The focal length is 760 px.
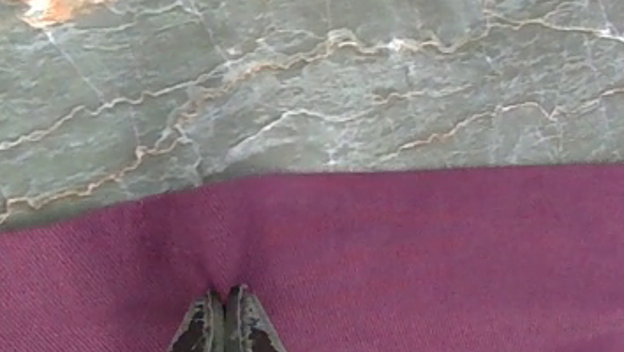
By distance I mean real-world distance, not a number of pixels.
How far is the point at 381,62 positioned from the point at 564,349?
0.257 feet

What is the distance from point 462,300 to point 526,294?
0.052 feet

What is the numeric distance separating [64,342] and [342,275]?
58 millimetres

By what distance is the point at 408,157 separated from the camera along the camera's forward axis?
169 mm

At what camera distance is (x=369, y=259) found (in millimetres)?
162

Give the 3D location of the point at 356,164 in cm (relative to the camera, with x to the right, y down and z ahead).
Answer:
(0.9, -0.2, 16.4)

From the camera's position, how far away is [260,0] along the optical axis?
15.4 centimetres

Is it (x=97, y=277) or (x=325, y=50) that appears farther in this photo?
(x=325, y=50)

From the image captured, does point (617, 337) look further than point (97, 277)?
Yes

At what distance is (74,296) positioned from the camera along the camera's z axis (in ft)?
0.455

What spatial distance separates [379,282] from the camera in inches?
6.40

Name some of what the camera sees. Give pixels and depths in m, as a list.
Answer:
- bench (198,11): 0.150 m

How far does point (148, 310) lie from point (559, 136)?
0.339 ft

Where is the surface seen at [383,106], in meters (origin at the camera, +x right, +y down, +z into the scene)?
(0.015, -0.015, 0.166)

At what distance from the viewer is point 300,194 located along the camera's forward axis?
6.22 inches

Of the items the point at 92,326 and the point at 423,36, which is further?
the point at 423,36

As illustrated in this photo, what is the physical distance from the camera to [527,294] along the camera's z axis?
0.174 m

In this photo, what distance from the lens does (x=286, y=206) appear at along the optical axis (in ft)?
0.514
